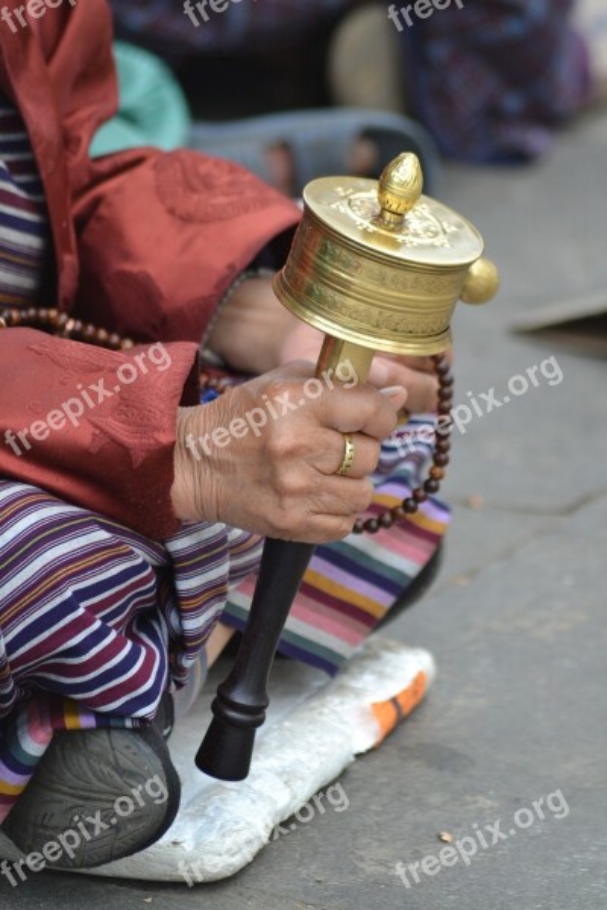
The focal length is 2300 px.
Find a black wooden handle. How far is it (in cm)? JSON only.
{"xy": [254, 663], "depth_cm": 99.0}
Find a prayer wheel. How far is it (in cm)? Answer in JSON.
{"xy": [360, 313], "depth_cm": 89.8}
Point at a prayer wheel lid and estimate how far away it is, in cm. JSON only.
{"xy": [395, 217], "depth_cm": 90.2}
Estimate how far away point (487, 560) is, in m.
1.44
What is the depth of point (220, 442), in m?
0.96
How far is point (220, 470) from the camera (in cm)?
95.8
